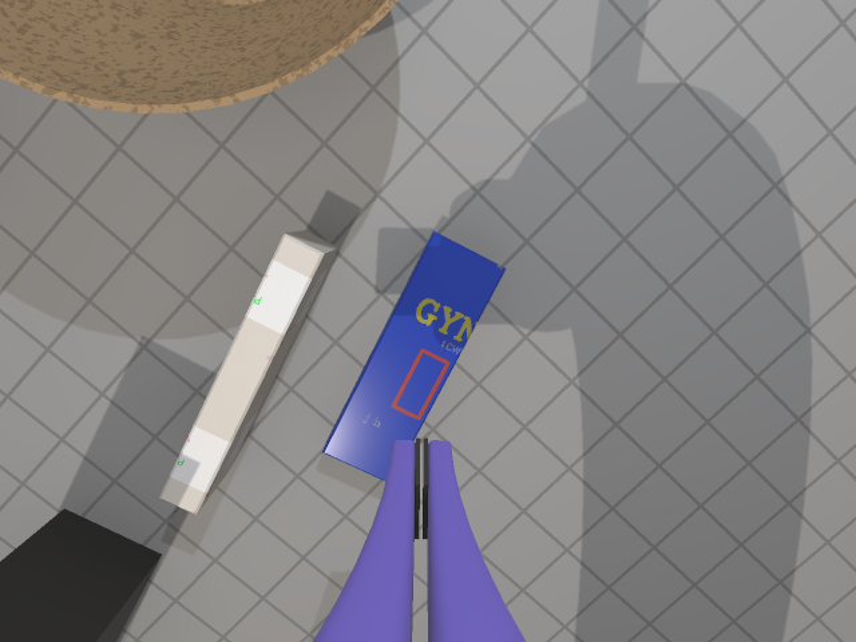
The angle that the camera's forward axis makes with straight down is 11°.
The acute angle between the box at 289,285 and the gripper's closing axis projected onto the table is 63°.
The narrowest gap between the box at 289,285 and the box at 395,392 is 26 mm.
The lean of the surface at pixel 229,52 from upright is 34°.
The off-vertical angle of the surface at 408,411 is 90°.
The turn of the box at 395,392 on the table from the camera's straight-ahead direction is 32°.
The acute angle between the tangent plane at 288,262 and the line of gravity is 90°.
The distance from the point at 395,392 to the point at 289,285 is 52 mm.
